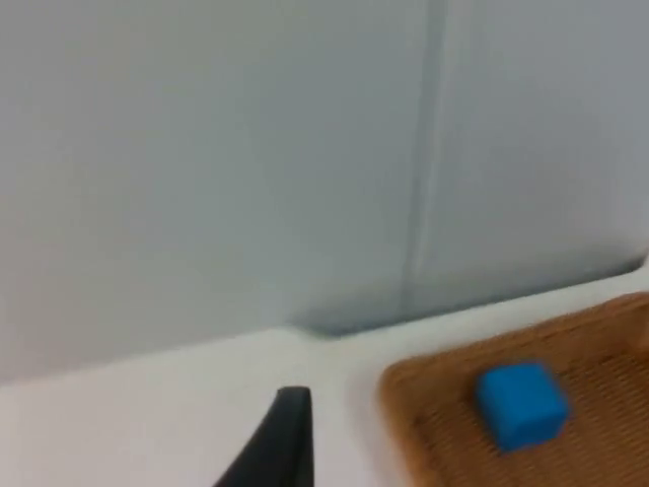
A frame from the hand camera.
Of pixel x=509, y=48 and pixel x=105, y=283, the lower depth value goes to pixel x=509, y=48.
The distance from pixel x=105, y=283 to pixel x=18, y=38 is 9.4 inches.
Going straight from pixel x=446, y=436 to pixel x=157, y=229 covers 11.6 inches.
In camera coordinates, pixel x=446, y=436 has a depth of 20.7 inches.
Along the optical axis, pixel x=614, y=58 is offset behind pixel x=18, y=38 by 5.7 inches.
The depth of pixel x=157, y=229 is 19.6 inches.
